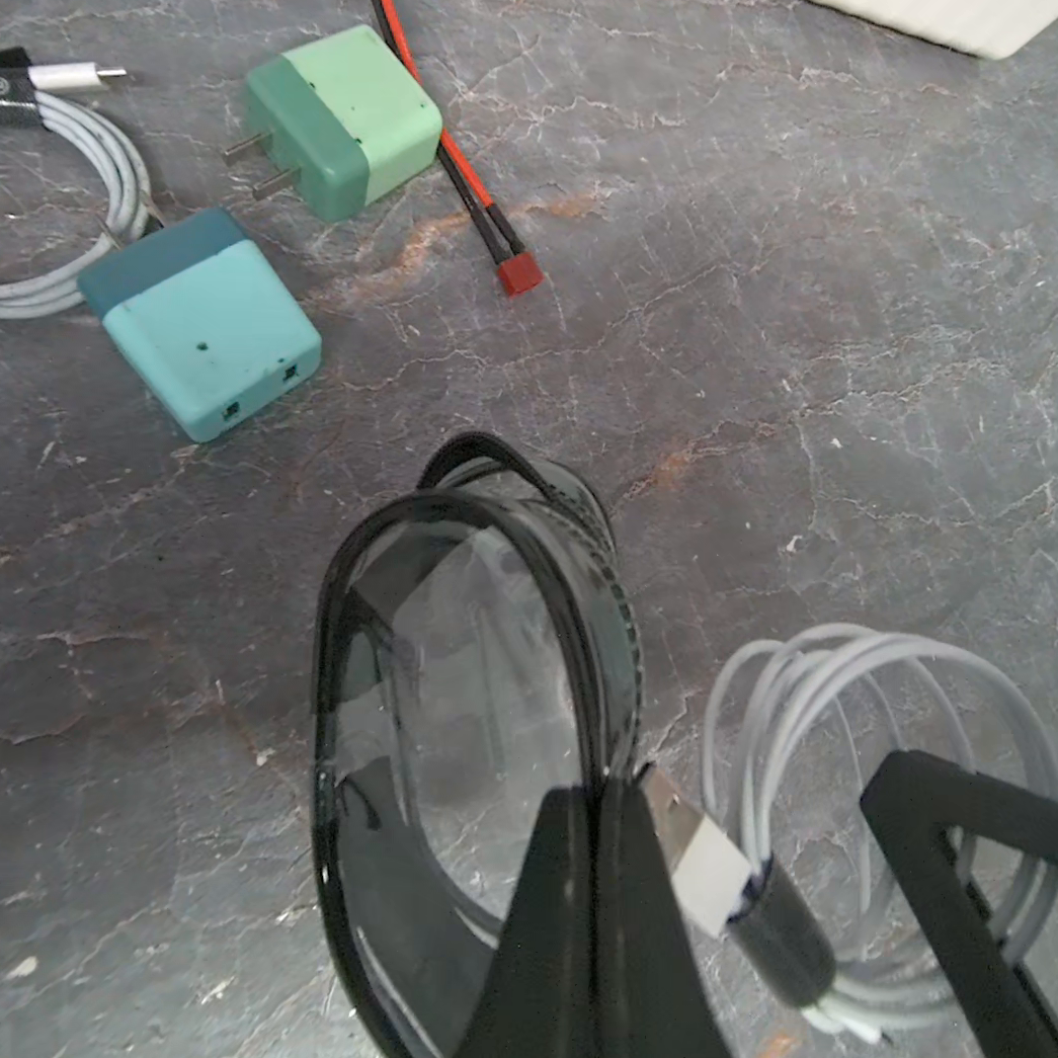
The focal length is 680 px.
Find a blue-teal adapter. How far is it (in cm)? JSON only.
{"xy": [204, 328], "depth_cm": 17.4}
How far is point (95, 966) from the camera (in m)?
0.155
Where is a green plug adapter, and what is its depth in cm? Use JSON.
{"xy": [340, 120], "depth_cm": 20.3}
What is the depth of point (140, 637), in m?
0.175
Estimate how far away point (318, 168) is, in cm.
19.9
